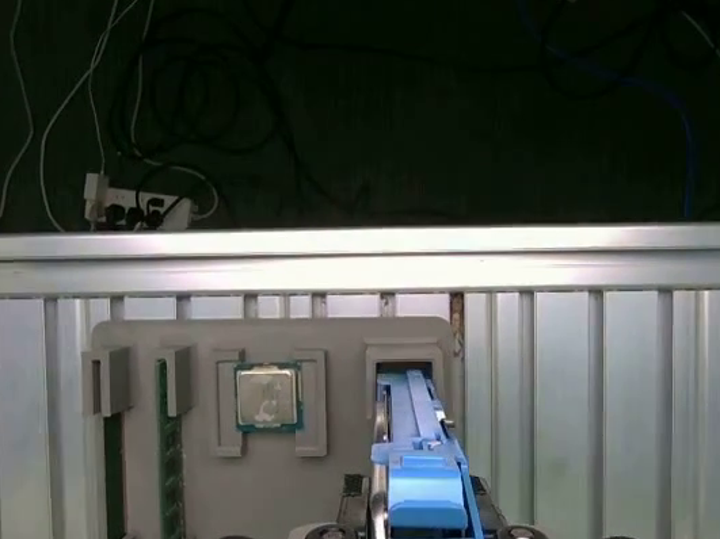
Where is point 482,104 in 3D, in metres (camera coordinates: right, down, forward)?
(0.253, -0.340, 1.111)

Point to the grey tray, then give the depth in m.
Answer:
(274, 343), 0.300 m

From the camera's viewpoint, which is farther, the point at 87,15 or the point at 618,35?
the point at 87,15

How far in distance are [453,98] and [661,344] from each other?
2.988 feet

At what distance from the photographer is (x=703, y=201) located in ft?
3.587

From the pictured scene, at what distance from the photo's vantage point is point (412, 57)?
44.09 inches

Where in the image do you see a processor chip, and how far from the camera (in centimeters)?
(266, 398), 29.1 centimeters

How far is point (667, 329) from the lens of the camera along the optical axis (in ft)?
0.969

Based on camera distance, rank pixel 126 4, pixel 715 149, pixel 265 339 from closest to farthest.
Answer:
pixel 265 339 < pixel 715 149 < pixel 126 4

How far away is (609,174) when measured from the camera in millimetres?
1100

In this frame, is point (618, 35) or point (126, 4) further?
point (126, 4)

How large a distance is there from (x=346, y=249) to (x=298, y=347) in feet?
0.201

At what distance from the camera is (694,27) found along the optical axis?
1086 millimetres

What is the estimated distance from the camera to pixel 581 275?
11.78 inches

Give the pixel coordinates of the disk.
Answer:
[423,484]

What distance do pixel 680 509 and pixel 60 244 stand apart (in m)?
0.391

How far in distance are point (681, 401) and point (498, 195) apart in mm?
853

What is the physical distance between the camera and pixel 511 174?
1.108 m

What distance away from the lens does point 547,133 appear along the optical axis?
110.5 cm

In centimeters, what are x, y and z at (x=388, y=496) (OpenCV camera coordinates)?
(0.6, 5.0, 11.7)
